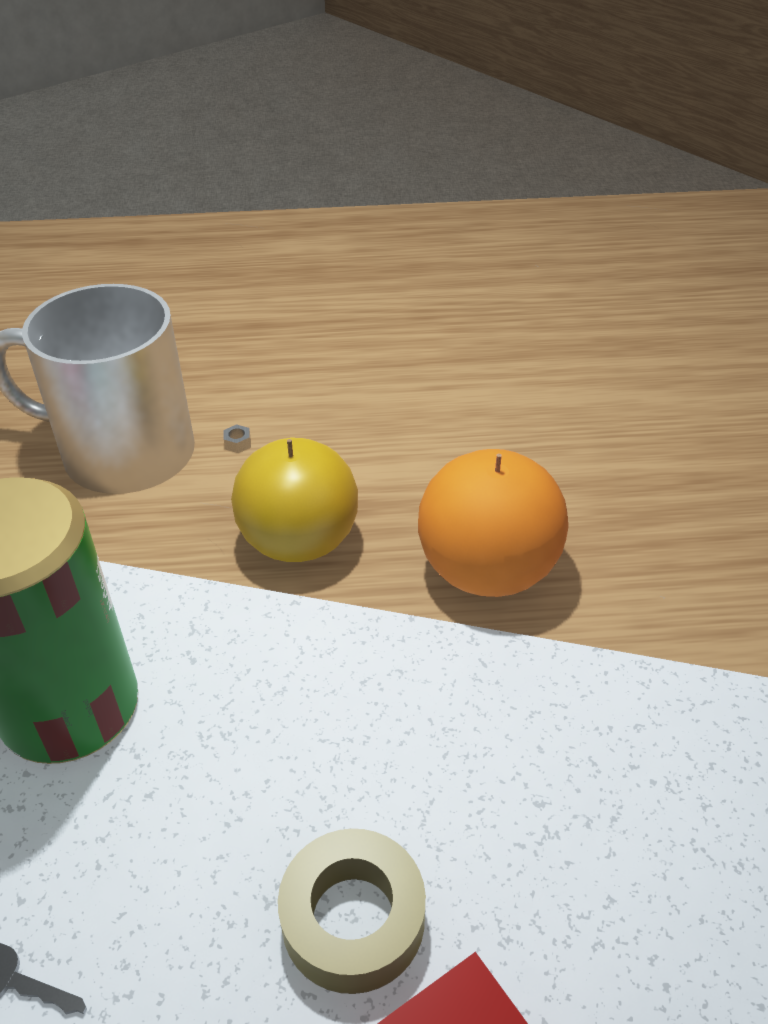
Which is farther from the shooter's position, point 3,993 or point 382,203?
point 382,203

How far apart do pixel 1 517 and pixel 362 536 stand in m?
0.215

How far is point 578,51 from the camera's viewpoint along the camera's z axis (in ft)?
10.638

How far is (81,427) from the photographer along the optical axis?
1.744 ft

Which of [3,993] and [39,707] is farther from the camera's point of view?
[39,707]

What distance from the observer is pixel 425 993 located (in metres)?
0.314

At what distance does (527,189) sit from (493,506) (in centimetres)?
267.5

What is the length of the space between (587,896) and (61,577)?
0.246 metres

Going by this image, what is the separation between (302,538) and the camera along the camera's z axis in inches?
19.20

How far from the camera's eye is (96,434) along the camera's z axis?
53.4cm

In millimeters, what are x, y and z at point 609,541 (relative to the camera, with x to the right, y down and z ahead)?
(127, 17, 534)

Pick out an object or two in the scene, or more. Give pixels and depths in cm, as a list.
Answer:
- nut (237,438): 60.1 cm

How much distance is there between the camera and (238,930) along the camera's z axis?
37.9 centimetres

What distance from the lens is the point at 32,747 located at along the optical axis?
0.420m

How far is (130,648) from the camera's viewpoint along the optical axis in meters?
0.481

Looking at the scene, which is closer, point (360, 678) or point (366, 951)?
point (366, 951)

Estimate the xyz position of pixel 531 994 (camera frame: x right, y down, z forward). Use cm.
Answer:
(5.6, 18.3, 36.1)

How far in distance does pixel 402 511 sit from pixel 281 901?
24.4cm
